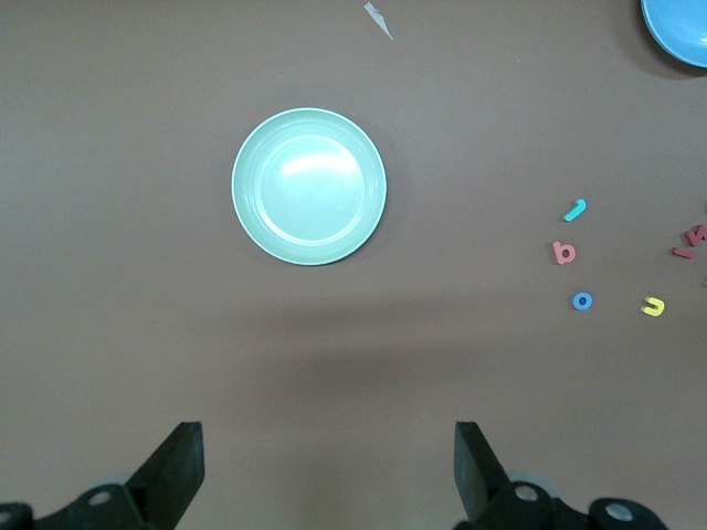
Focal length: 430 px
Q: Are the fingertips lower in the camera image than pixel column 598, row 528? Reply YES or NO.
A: NO
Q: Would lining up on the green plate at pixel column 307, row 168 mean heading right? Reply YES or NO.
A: NO
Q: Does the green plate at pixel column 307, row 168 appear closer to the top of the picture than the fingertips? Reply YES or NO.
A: YES
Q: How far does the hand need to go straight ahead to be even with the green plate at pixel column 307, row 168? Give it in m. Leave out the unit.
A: 0.410
